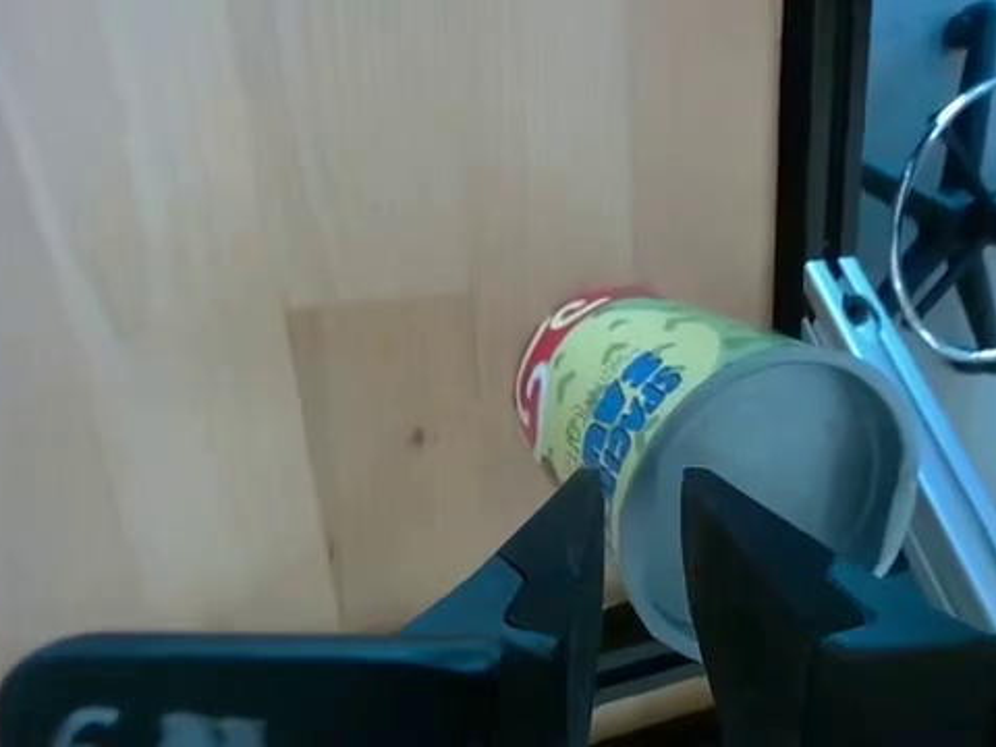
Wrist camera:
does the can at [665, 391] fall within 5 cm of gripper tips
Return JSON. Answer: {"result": true}
